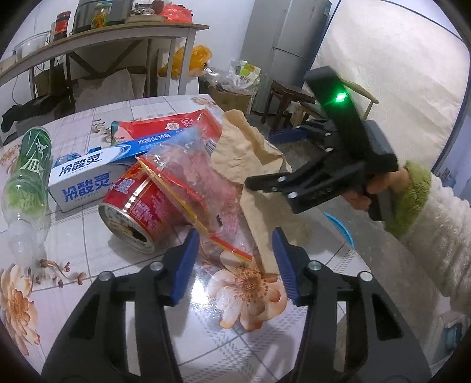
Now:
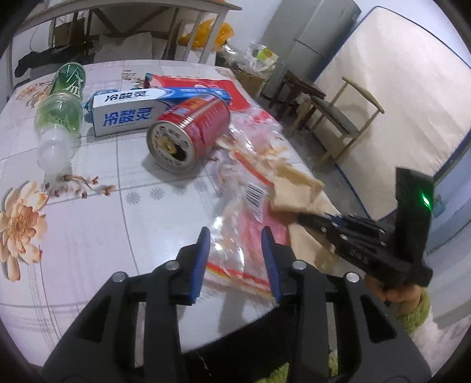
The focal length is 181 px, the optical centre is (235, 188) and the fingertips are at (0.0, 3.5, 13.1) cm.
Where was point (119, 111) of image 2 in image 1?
[75, 184]
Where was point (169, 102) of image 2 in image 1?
[125, 162]
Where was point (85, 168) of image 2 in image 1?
[57, 251]
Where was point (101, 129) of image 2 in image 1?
[65, 205]
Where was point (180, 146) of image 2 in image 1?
[134, 228]
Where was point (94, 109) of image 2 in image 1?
[50, 187]
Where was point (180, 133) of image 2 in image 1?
[126, 217]
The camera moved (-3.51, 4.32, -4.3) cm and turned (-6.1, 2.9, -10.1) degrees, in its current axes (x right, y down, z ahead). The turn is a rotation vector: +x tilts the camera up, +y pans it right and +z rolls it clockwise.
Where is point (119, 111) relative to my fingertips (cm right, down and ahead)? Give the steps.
Match in image 1: (75, 184)
Lens distortion: too large to triangulate
Estimated depth: about 16.9 cm
Right of the camera: about -13.9 cm
Down from the camera: about -9.1 cm
Offset = (right, down, depth) - fingertips = (-13.9, -9.1, 16.9) - (0.0, 3.5, 13.1) = (-13.9, -12.6, 3.8) cm
Would the fingertips close on that exact spot? no
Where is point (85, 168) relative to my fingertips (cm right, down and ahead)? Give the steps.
Match in image 1: (57, 251)
Lens distortion: too large to triangulate
Estimated depth: about 14.7 cm
Right of the camera: about -16.5 cm
Down from the camera: about -2.2 cm
Offset = (right, down, depth) - fingertips = (-16.5, -2.2, 14.7) - (0.0, 3.5, 13.1) = (-16.5, -5.7, 1.6) cm
Would the fingertips close on that exact spot? no
